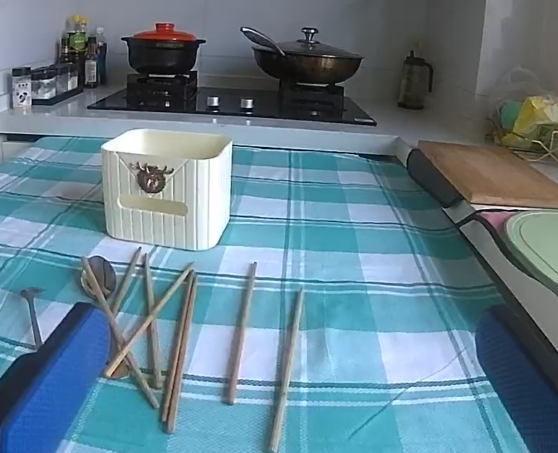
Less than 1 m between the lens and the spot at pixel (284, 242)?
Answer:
yes
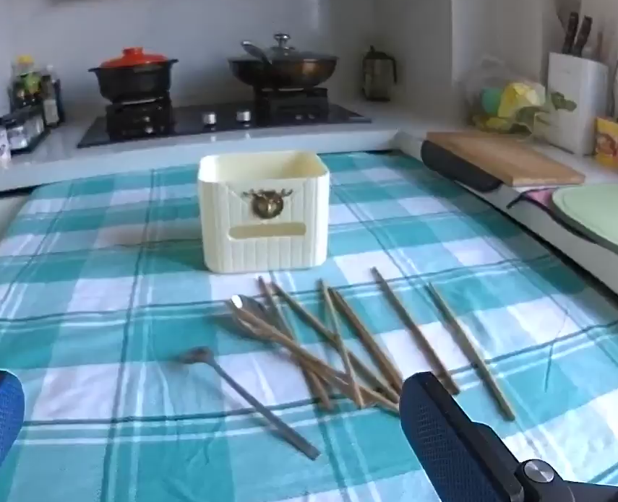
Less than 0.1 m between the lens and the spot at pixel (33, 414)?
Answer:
no
